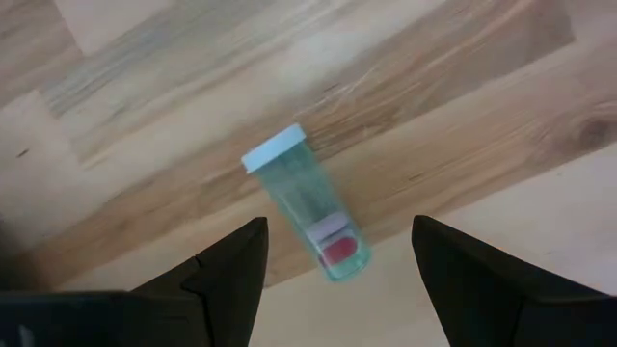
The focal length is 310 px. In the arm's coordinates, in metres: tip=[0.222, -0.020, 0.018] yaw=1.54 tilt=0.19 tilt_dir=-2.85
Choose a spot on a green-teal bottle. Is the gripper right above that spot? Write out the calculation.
Green-teal bottle: pixel (308, 217)
Spot straight below the gripper: (339, 212)
Gap right in the picture ≈ -0.013 m
Gap up in the picture ≈ -0.002 m
Picture right, in the arm's axes = (cos(yaw), sin(yaw)) = (cos(1.54), sin(1.54)) = (0.031, 1.000)
Picture up, in the arm's axes = (-sin(yaw), cos(yaw)) = (-1.000, 0.031)
Move = gap right × picture right + gap up × picture up = -0.013 × (0.031, 1.000) + (-0.002) × (-1.000, 0.031) = (0.002, -0.013) m
Goal = tip + move = (0.222, -0.020) + (0.002, -0.013) = (0.224, -0.033) m
Length of the move = √(0.002² + (-0.013)²) = 0.013 m
Lined up (within 0.02 m)? 0.013 < 0.02, so yes
